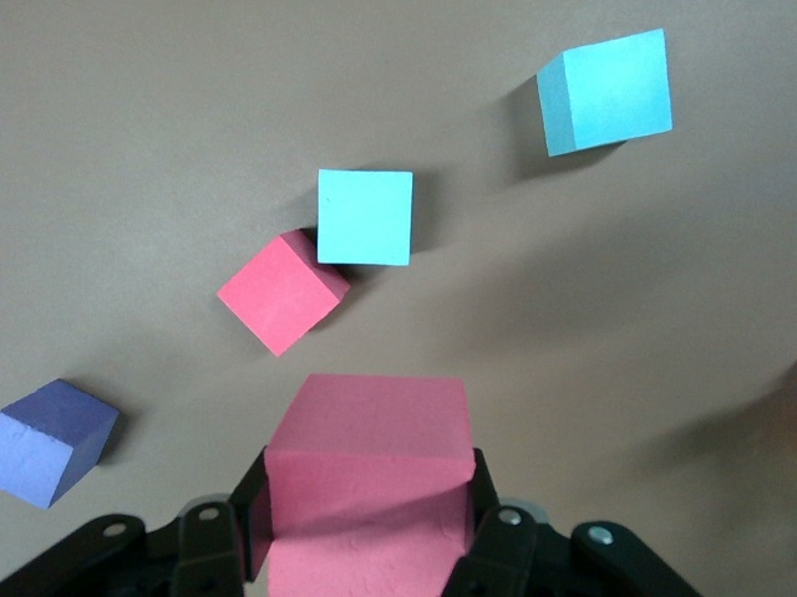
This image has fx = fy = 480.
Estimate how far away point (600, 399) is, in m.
0.399
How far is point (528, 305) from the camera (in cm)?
38.1
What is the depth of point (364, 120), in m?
0.350
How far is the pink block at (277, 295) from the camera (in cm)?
31.8
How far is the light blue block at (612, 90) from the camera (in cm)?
29.5
